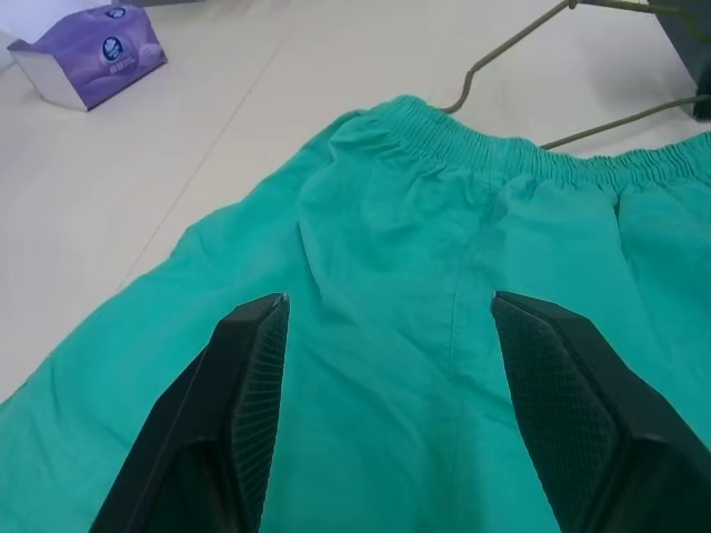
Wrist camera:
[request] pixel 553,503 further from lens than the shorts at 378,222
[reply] no
